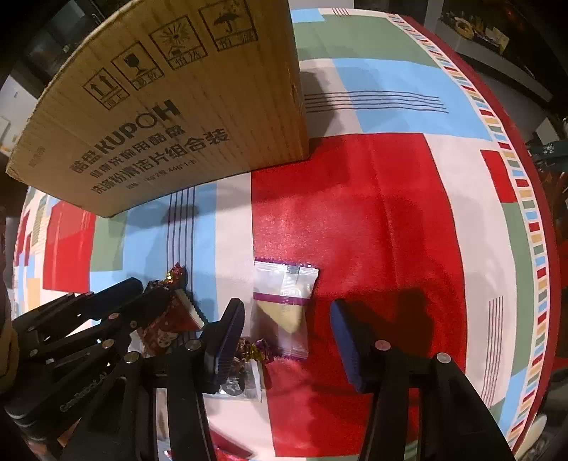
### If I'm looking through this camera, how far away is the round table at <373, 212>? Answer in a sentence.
Along the camera's viewing axis, the round table at <373, 212> is 0.147 m out.

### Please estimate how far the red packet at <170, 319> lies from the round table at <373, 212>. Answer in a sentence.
Taking depth into account, the red packet at <170, 319> and the round table at <373, 212> are 0.166 m apart.

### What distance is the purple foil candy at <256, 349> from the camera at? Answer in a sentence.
The purple foil candy at <256, 349> sits 0.127 m from the camera.

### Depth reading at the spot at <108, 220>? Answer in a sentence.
From where the picture was taken, the spot at <108, 220> is about 0.190 m away.

